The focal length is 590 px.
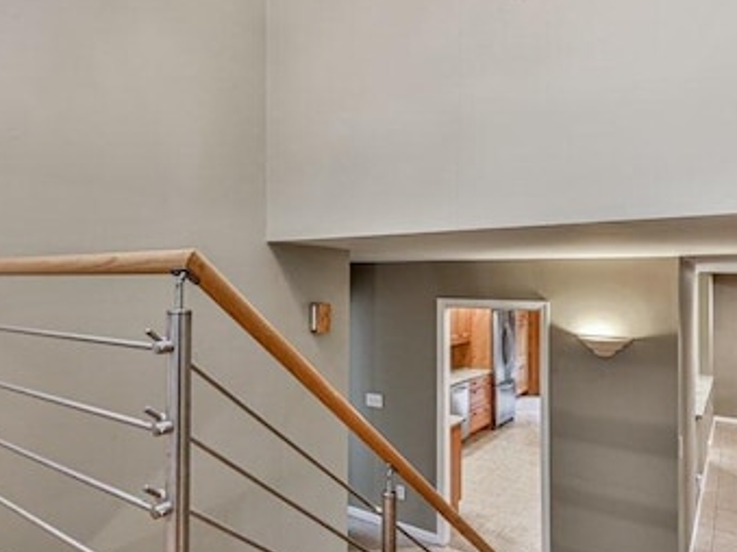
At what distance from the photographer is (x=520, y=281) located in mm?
4649

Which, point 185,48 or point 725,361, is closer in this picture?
point 185,48

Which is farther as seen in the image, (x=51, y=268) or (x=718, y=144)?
(x=718, y=144)

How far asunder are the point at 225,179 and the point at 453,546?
382cm

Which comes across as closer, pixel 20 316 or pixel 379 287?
pixel 20 316

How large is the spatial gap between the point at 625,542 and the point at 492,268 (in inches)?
79.8

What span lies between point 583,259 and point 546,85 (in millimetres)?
2570

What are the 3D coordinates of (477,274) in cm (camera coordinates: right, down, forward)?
(81, -1, 483)

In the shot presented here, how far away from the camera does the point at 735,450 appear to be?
788 centimetres

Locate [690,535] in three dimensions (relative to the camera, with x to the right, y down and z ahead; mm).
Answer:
(2291, 1894, 4743)

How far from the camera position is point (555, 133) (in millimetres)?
2028

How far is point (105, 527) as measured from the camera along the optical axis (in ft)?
6.41

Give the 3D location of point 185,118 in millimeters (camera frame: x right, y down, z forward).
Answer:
(-736, -628, 2252)

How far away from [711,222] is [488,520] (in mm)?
4159

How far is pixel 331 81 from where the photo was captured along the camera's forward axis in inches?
97.3

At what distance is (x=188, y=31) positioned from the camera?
7.37 feet

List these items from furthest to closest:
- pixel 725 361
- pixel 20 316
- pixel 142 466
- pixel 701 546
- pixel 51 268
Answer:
1. pixel 725 361
2. pixel 701 546
3. pixel 142 466
4. pixel 20 316
5. pixel 51 268

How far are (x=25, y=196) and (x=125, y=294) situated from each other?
493 mm

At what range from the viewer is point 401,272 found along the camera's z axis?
204 inches

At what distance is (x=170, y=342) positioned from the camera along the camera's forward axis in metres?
0.88

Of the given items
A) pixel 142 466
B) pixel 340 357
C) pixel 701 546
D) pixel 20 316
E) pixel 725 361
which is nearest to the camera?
pixel 20 316

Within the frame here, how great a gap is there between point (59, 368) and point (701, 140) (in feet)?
6.70

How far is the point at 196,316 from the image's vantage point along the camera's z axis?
2297 millimetres
